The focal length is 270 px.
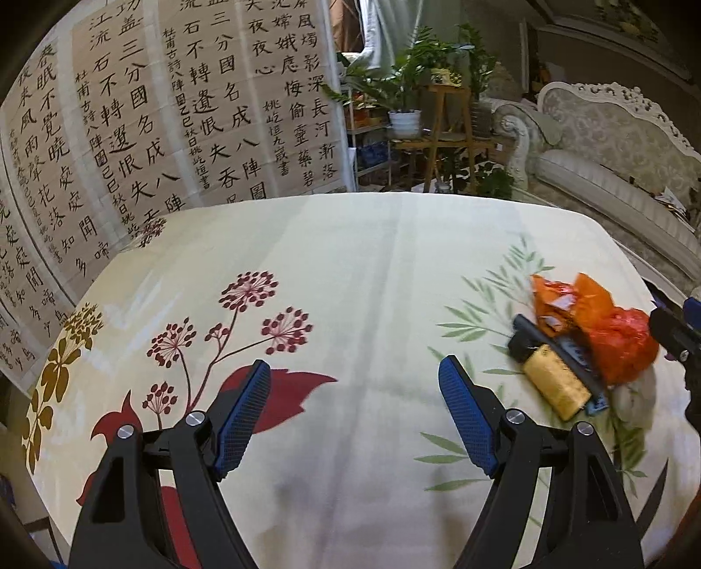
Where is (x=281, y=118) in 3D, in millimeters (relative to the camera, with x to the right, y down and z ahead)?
(-262, -636, 794)

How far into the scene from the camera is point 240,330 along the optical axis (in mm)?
201

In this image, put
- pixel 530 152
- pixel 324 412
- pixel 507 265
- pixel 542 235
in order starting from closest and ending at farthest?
pixel 324 412, pixel 507 265, pixel 542 235, pixel 530 152

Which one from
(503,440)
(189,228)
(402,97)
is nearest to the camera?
(503,440)

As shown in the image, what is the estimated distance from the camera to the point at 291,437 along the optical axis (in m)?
0.138

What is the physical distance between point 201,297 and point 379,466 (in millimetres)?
218

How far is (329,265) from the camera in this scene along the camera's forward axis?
0.812 ft

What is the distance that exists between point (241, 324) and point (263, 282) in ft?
0.165

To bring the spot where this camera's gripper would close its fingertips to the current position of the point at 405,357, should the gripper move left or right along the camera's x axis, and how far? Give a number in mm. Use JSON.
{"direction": "right", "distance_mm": 34}

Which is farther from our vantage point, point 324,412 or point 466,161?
point 466,161

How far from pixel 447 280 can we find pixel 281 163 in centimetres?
90.7

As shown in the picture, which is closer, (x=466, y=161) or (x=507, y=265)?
(x=507, y=265)

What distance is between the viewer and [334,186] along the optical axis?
1098 millimetres

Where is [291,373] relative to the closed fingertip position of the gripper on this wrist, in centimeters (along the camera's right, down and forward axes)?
(-4.2, 1.8, 3.9)

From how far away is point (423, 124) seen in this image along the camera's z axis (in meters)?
1.081

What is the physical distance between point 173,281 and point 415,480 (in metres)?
0.303

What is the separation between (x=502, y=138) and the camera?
1374 millimetres

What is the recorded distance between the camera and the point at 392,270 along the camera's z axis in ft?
0.770

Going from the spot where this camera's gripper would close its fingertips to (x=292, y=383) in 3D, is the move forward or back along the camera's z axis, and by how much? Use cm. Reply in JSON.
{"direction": "forward", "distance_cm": 3.4}

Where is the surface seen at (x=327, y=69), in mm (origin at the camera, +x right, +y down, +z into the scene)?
(-102, -865, 759)

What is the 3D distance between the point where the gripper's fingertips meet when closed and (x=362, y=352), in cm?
4.8

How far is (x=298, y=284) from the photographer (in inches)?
9.15

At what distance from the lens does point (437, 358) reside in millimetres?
168

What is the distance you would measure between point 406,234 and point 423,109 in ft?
3.840

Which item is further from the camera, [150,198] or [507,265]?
[150,198]

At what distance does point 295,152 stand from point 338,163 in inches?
8.27

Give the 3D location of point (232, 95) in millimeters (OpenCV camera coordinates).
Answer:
(-402, -657, 638)
